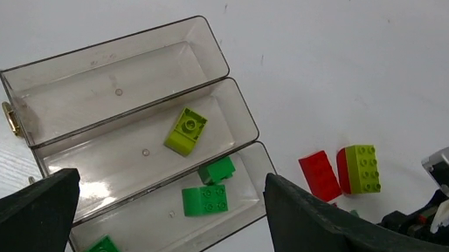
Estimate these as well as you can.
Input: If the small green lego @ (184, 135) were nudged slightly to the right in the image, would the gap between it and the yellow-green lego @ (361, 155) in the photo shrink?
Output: yes
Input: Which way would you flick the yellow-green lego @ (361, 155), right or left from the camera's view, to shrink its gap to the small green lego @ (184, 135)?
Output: left
